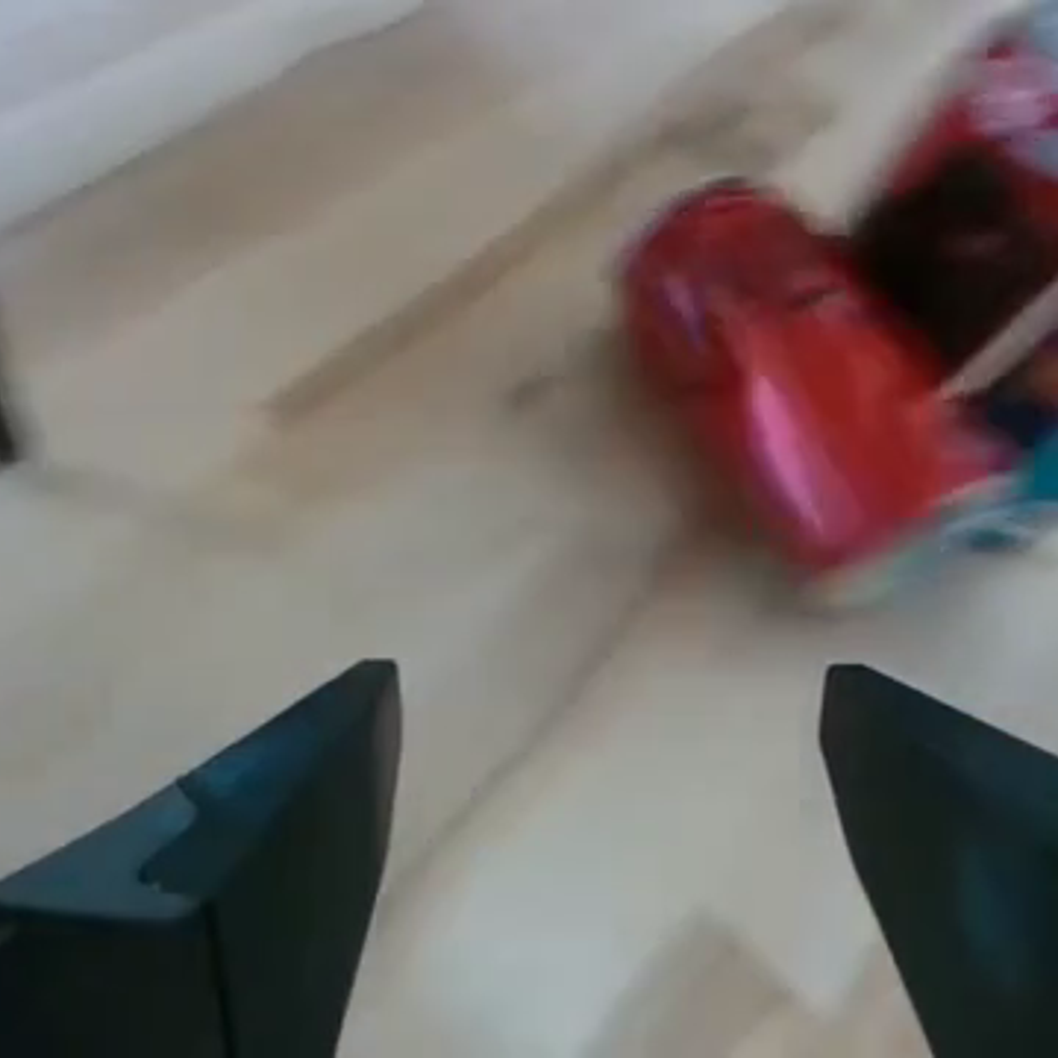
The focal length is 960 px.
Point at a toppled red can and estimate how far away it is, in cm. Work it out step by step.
Position in the image: (783, 362)
Edge pixels: (665, 211), (916, 530)
Span in the image = sqrt((916 - 665)^2 + (530 - 211)^2) = 406 px
True span: about 11.6 cm
Distance from the camera = focal length * true span / span in the image = 960 * 11.6 / 406 = 27.4 cm
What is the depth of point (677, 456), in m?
0.301
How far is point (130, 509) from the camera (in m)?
0.249
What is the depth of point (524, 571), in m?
0.269
